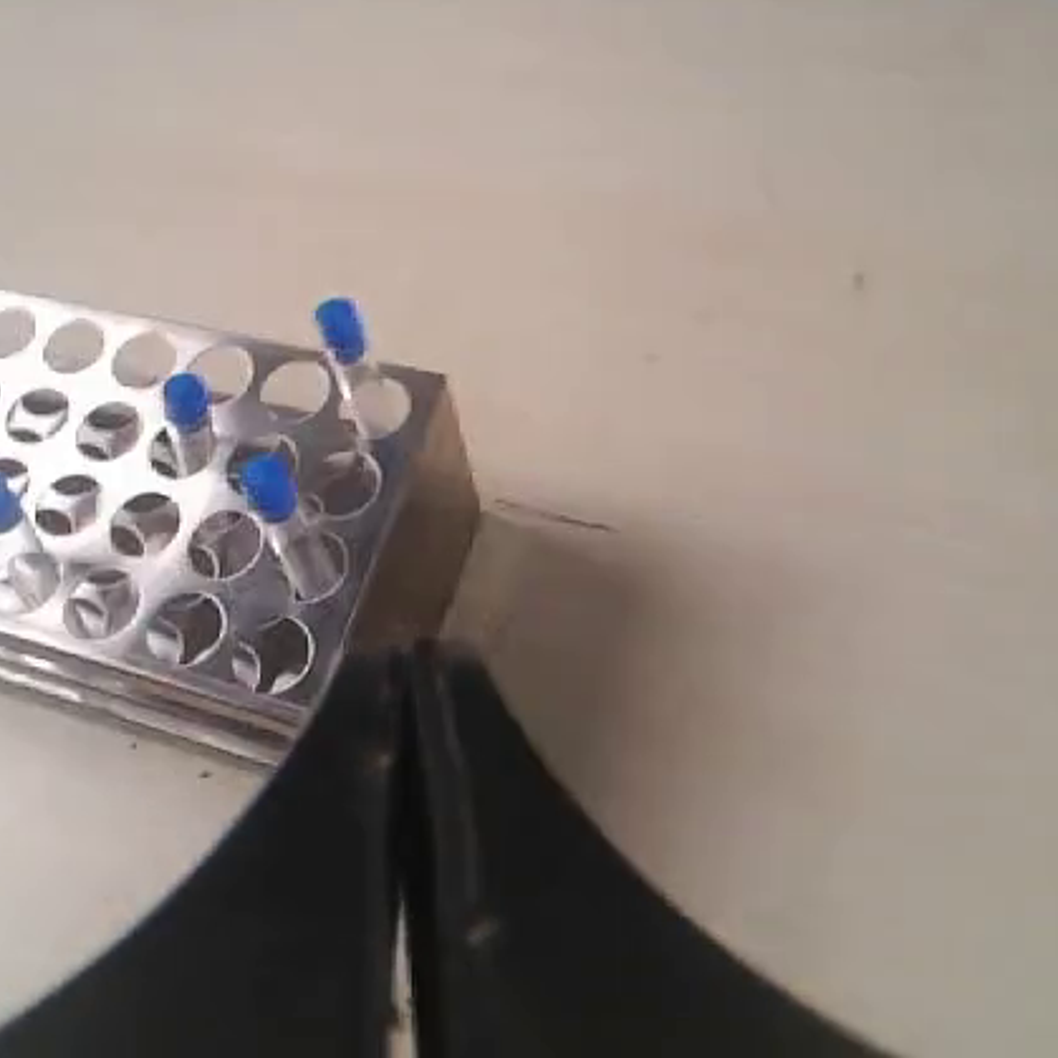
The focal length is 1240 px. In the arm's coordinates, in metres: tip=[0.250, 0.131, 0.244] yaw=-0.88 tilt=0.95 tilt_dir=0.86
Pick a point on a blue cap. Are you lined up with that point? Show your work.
Blue cap: at (337, 319)
Spot straight below the gripper: (614, 1043)
Gap right in the picture: about -0.055 m
Gap up in the picture: about 0.172 m
Picture right, in the arm's axes = (cos(yaw), sin(yaw)) = (cos(-0.88), sin(-0.88)) = (0.637, -0.771)
Picture up, in the arm's axes = (-sin(yaw), cos(yaw)) = (0.771, 0.637)
Move = gap right * picture right + gap up * picture up = -0.055 * (0.637, -0.771) + 0.172 * (0.771, 0.637) = (0.098, 0.152) m
Target = tip + move = (0.250, 0.131) + (0.098, 0.152) = (0.348, 0.283) m
Distance to move = sqrt(0.098^2 + 0.152^2) = 0.181 m
Lined up (within 0.02 m)? 0.181 >= 0.02, so no
